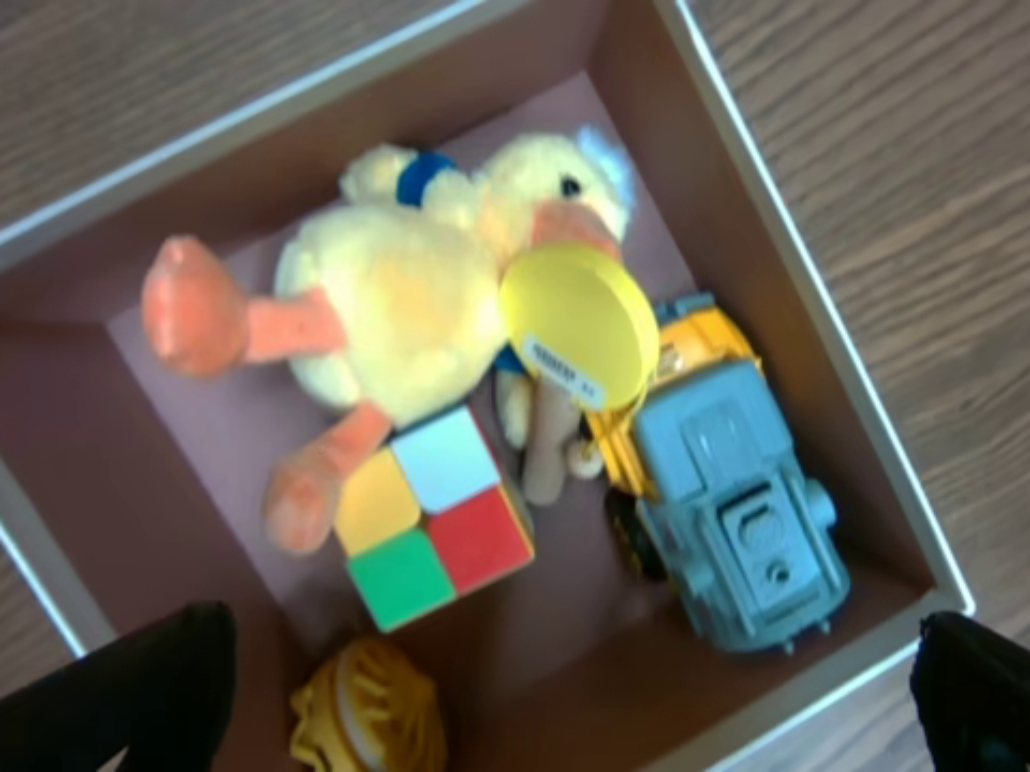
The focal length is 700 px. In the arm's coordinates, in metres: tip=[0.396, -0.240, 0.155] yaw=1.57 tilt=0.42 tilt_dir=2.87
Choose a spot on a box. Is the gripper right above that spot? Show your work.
Box: pixel (101, 459)
Where the gripper would land: (526, 469)
Gap right in the picture ≈ -0.120 m
Gap up in the picture ≈ 0.008 m
Picture right, in the arm's axes = (cos(yaw), sin(yaw)) = (cos(1.57), sin(1.57)) = (0.001, 1.000)
Picture up, in the arm's axes = (-sin(yaw), cos(yaw)) = (-1.000, 0.001)
Move = gap right × picture right + gap up × picture up = -0.120 × (0.001, 1.000) + 0.008 × (-1.000, 0.001) = (-0.008, -0.120) m
Goal = tip + move = (0.396, -0.240) + (-0.008, -0.120) = (0.388, -0.360) m
Length of the move = √((-0.008)² + (-0.120)²) = 0.120 m
Lined up (within 0.02 m)? 0.120 ≥ 0.02, so no
